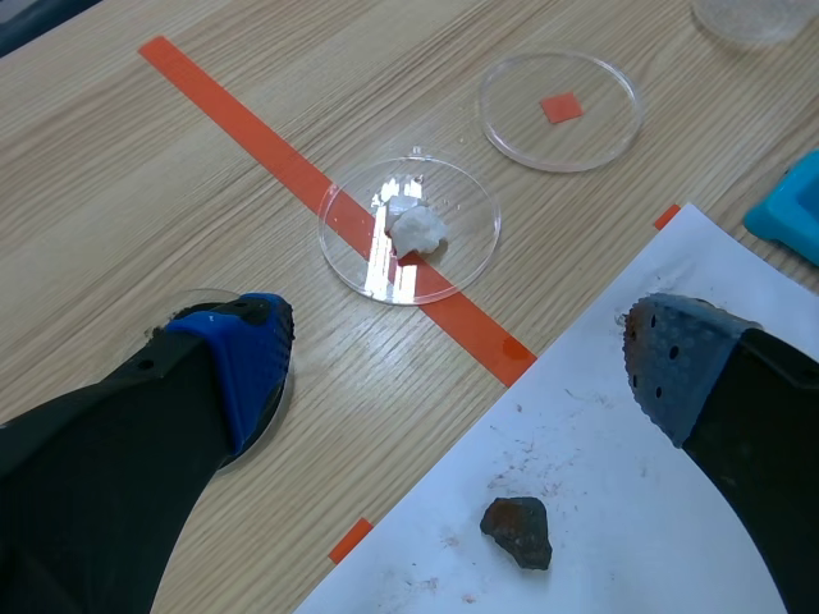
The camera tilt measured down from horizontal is 65°.
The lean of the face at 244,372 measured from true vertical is 8°.
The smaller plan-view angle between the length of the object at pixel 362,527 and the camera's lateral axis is 43°.
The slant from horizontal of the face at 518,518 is 25°.
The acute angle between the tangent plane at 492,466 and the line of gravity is 89°.
